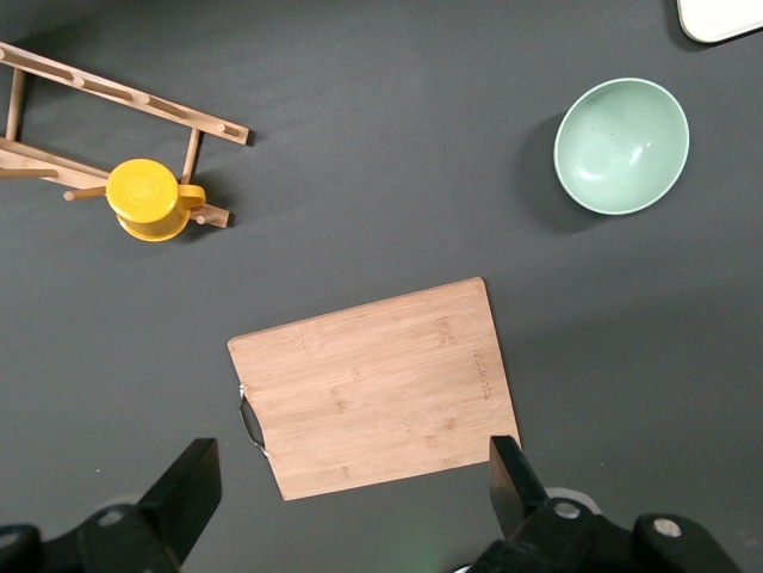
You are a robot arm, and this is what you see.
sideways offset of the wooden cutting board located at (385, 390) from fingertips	10 mm to the right
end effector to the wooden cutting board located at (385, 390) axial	416 mm
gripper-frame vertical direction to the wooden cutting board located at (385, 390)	down
